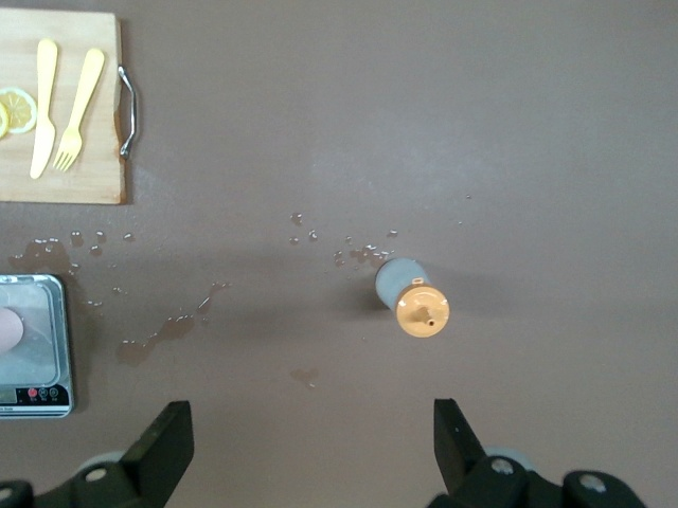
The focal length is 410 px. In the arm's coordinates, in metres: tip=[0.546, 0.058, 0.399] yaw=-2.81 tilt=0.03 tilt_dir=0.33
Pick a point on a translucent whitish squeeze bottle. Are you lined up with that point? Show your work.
Translucent whitish squeeze bottle: pixel (420, 306)
Going straight down, the gripper lands at: (338, 264)
Gap right in the image ≈ 0.085 m
Gap up in the image ≈ -0.022 m
Image right, in the arm's axes = (cos(yaw), sin(yaw)) = (cos(-2.81), sin(-2.81)) = (-0.946, -0.326)
Image up, in the arm's axes = (-sin(yaw), cos(yaw)) = (0.326, -0.946)
Move = gap right × image right + gap up × image up = 0.085 × (-0.946, -0.326) + (-0.022) × (0.326, -0.946) = (-0.088, -0.007) m
New position = tip + move = (0.546, 0.058) + (-0.088, -0.007) = (0.458, 0.051) m
Distance to move = √((-0.088)² + (-0.007)²) = 0.088 m
Lined up (within 0.02 m)? 0.088 ≥ 0.02, so no
